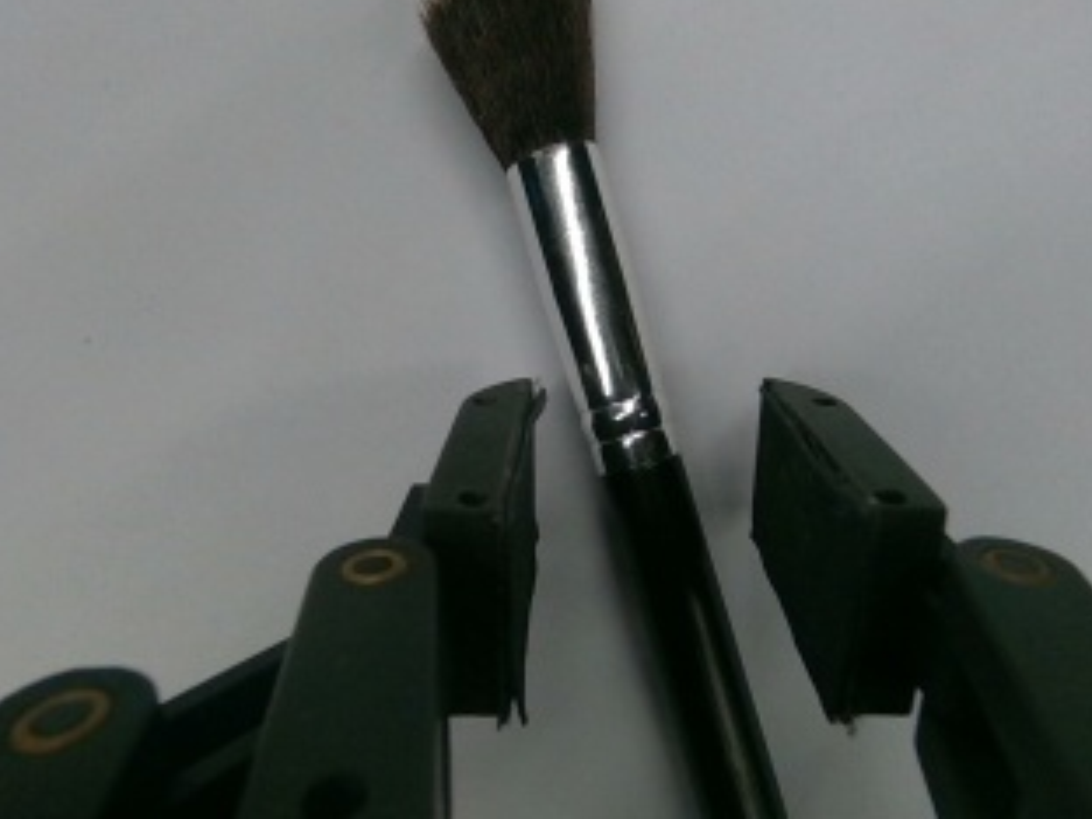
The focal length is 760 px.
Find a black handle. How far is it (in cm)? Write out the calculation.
Pixel: (677, 589)
Opposite edges: (660, 656), (730, 635)
Span in the image = √((730 − 660)² + (656 − 635)²) = 73 px
Real span ≈ 1.0 cm
Distance from the camera = focal length × real span / span in the image = 760 × 1.0 / 73 = 10.4 cm
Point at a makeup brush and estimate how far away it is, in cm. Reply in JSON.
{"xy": [509, 26], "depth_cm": 10.6}
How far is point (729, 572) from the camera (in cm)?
11.3
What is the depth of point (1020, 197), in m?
0.114
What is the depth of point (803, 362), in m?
0.114
